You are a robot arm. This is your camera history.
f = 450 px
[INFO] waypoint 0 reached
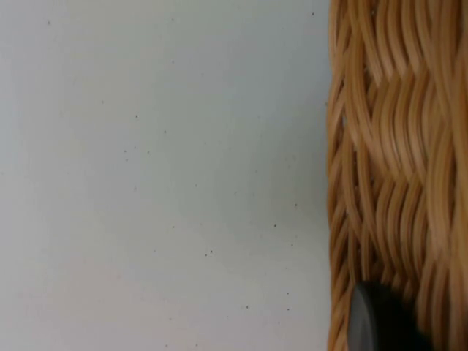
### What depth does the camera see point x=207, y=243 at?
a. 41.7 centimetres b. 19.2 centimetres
b

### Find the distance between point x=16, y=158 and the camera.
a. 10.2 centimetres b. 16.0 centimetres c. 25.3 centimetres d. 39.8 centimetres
b

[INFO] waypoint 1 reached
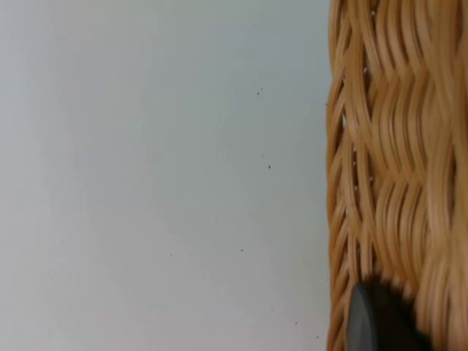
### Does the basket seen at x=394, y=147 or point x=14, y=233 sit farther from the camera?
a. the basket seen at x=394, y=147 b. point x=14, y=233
b

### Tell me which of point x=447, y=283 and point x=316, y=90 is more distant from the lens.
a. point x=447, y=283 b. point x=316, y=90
b

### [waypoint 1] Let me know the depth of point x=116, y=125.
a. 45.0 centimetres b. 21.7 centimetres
b

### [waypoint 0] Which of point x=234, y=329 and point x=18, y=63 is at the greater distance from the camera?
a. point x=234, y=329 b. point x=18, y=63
a

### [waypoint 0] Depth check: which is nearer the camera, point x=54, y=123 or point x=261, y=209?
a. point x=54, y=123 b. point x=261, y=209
a

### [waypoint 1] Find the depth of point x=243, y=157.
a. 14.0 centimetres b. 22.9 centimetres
b

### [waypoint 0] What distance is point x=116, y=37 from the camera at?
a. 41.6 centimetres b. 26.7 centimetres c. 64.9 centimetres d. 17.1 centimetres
d

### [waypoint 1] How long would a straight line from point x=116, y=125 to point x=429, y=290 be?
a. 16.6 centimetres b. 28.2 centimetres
a

